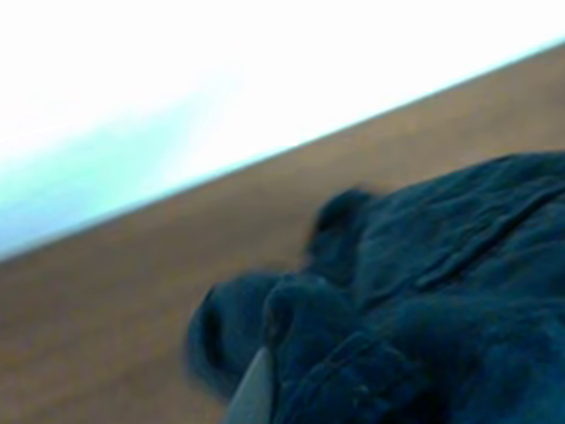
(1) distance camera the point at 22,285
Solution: It's about 522 mm away.
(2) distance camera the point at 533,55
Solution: It's about 622 mm away.
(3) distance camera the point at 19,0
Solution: It's about 320 mm away.
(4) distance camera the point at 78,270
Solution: It's about 527 mm away.
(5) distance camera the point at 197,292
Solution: It's about 512 mm away.
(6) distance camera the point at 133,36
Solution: It's about 375 mm away.
